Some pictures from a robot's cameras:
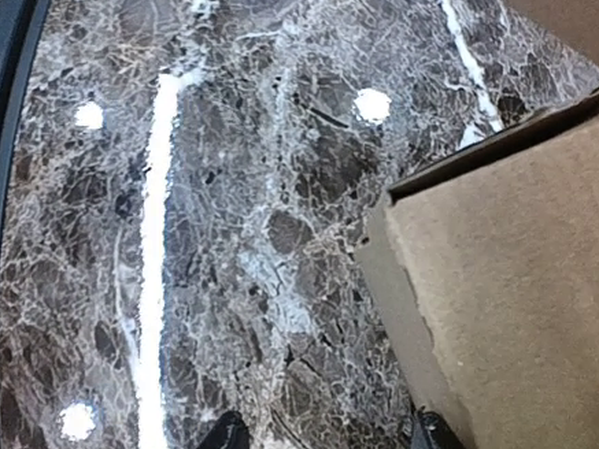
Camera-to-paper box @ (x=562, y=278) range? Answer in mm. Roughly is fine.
The depth is 72mm.

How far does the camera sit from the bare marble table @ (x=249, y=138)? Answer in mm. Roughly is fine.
Approximately 186mm.

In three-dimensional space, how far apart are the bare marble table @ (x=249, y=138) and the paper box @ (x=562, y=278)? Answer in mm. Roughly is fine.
Straight line: 139mm.

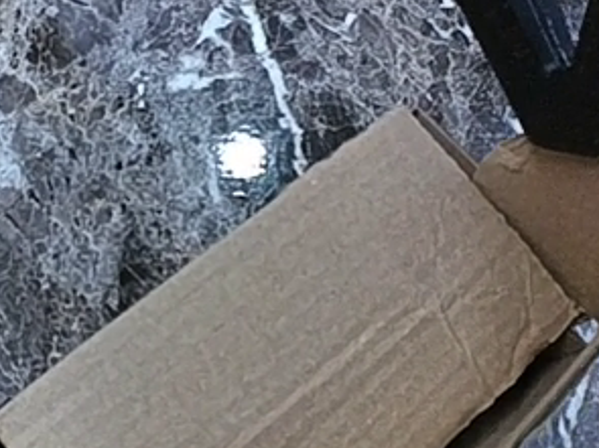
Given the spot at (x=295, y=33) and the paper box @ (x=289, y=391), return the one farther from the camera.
Looks like the spot at (x=295, y=33).

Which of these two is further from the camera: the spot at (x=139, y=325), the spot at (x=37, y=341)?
The spot at (x=37, y=341) is the farther one.

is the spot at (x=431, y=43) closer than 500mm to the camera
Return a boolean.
true

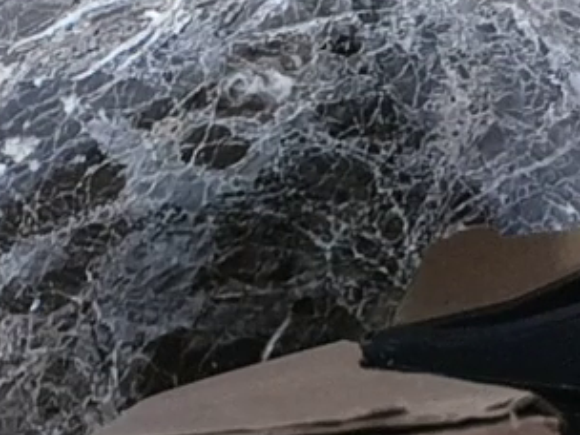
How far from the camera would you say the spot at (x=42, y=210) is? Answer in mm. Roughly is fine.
179mm or so.

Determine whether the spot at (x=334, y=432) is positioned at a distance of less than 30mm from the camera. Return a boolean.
false

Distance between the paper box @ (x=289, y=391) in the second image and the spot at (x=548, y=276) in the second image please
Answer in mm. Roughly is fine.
Straight line: 56mm.

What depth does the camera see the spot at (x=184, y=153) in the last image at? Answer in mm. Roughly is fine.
Roughly 190mm from the viewpoint.

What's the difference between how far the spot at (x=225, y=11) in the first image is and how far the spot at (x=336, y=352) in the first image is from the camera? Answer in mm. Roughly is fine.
Just about 26mm.

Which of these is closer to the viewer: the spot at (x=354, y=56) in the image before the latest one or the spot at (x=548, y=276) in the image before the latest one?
The closer one is the spot at (x=548, y=276) in the image before the latest one.

